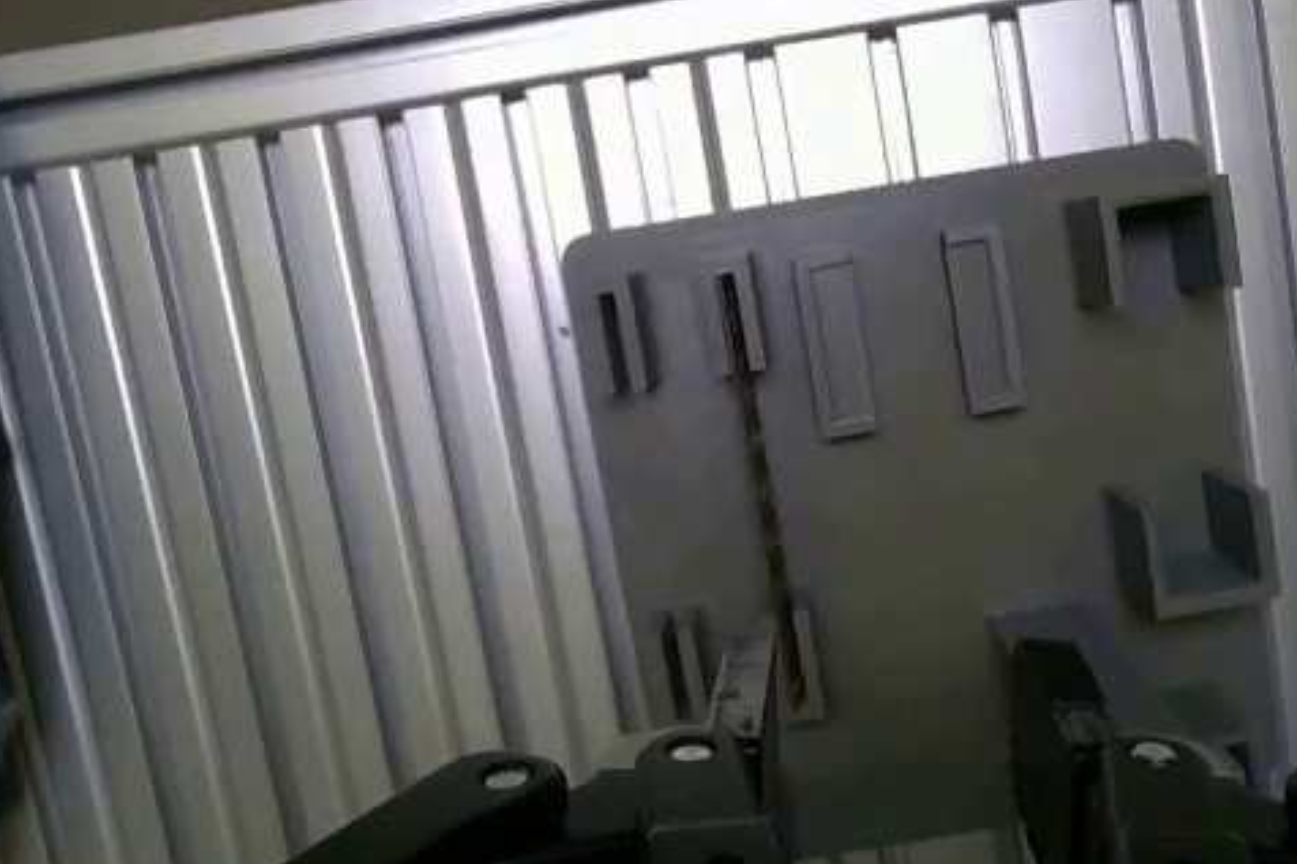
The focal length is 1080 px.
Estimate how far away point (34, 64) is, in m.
0.337
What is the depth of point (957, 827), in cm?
36.4
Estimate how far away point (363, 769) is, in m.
0.359
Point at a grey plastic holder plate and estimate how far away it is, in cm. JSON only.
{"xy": [993, 350], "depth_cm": 33.7}
